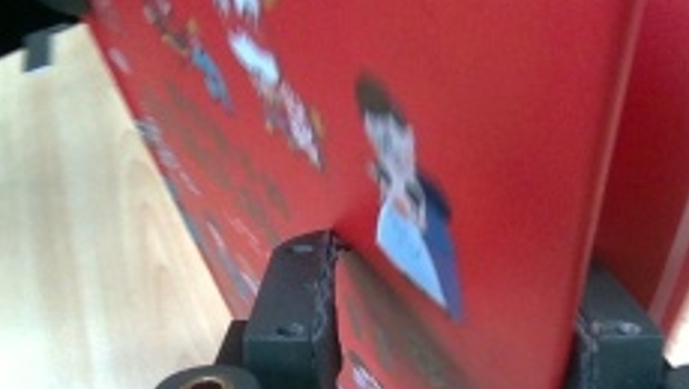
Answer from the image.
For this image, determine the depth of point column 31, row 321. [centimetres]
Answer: 36.2 centimetres
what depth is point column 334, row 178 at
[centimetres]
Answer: 9.7 centimetres
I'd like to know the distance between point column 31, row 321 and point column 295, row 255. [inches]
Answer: 12.6 inches
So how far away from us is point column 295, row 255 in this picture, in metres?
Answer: 0.095 metres
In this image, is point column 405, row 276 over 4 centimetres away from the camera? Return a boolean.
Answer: true
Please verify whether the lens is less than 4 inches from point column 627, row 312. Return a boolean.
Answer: true
